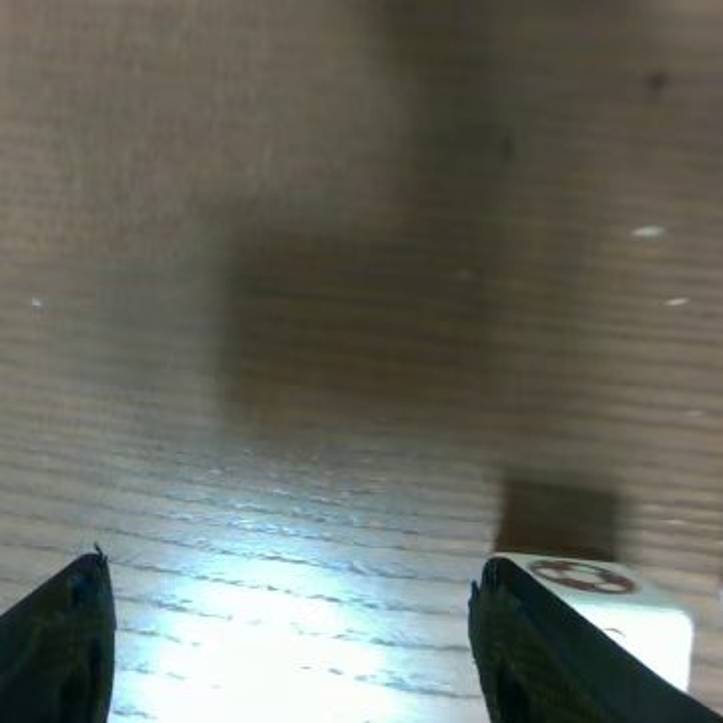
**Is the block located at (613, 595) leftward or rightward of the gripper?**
The answer is right.

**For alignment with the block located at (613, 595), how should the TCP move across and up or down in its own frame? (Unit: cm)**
Move the gripper 6.6 centimetres to the right and 2.8 centimetres down.

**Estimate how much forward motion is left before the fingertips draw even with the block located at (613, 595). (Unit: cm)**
Looks like 2.7 centimetres.

